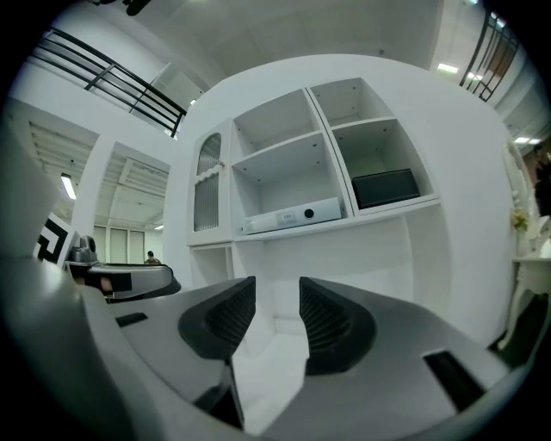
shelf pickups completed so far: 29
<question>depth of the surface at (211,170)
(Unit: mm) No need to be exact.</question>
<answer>The surface at (211,170) sits about 561 millimeters away.</answer>
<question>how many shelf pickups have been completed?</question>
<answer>29 shelf pickups have been completed so far.</answer>
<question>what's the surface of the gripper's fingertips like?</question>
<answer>they're ribbed, with a row of ridges running along them.</answer>
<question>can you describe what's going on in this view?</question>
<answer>a two-jawed gripper is pointing at a white shelving unit in a bright indoor space, seen through a fisheye lens. a couple of box-like items sit on the shelves, and there are dark railings up above. off to the left, openings lead to another area with ceiling lights and what looks like another machine.</answer>
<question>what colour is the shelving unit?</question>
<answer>white</answer>
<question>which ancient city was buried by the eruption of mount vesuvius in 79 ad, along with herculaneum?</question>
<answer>pompeii was buried by that eruption.</answer>
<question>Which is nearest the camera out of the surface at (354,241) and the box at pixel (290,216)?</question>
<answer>Going with the box at pixel (290,216).</answer>
